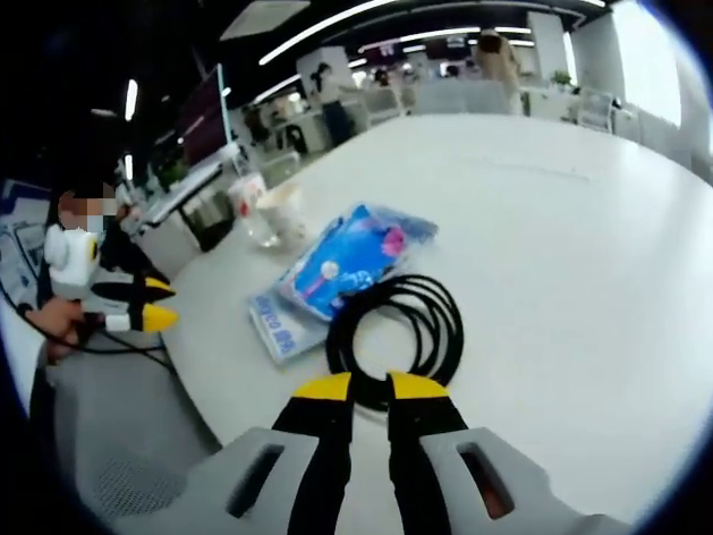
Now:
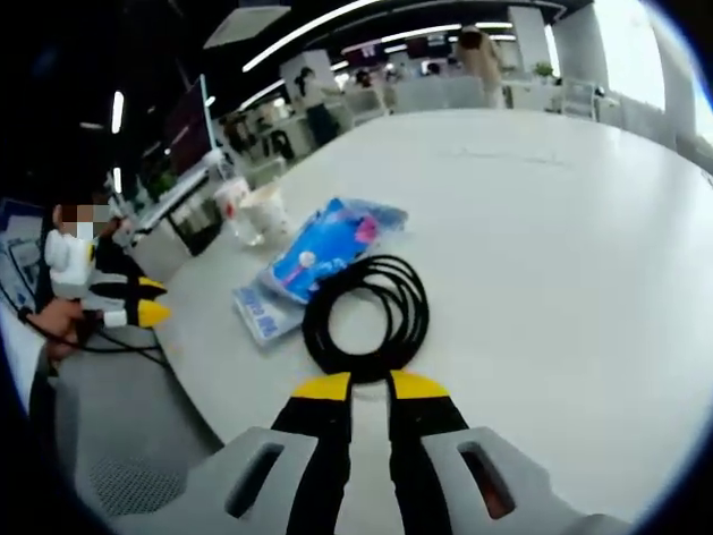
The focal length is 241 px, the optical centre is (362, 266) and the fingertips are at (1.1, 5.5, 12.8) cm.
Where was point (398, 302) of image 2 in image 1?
[429, 326]
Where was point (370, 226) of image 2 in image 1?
[397, 237]
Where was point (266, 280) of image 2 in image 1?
[285, 292]
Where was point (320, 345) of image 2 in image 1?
[343, 366]
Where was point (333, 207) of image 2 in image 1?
[358, 215]
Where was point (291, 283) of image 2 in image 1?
[312, 296]
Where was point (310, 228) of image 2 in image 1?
[331, 235]
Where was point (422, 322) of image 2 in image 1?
[455, 352]
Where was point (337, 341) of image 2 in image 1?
[361, 364]
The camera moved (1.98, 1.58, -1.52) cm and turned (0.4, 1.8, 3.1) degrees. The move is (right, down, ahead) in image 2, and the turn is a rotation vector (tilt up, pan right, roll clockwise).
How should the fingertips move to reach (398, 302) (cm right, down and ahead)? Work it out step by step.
Match in image 1: (429, 326)
Lens distortion: too large to triangulate
Depth by eye ≈ 20.6 cm
Right of the camera = (x - centre x) * depth / focal length = (398 - 362) * 20.6 / 241 = 3.1 cm
Down from the camera = (y - centre y) * depth / focal length = (302 - 266) * 20.6 / 241 = 3.1 cm
Offset = (right, down, depth) - fingertips = (3.1, 3.1, 20.6) - (1.1, 5.5, 12.8) = (2.0, -2.4, 7.8) cm
Between the fingers? no
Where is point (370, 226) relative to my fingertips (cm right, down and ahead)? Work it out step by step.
Match in image 1: (397, 237)
Lens distortion: small
With the camera's turn undone = (397, 237) rotated by (-0.4, -1.8, -3.1) degrees = (388, 237)
Parallax in x = 388 - 370 = 18 px
Pixels from centre = 388 - 362 = 26 px
Depth = (focal length * move right - pixels from centre * move ahead) / parallax = (241 * 1.98 - 26 * (-1.52)) / 18 = (477.18 - (-39.52)) / 18 = 516.7 / 18 = 28.7 cm
Right of the camera = (x - centre x) * depth / focal length = (370 - 362) * 28.7 / 241 = 1.0 cm
Down from the camera = (y - centre y) * depth / focal length = (226 - 266) * 28.7 / 241 = -4.8 cm
Offset = (right, down, depth) - fingertips = (1.0, -4.8, 28.7) - (1.1, 5.5, 12.8) = (-0.1, -10.3, 15.9) cm
Between the fingers? no
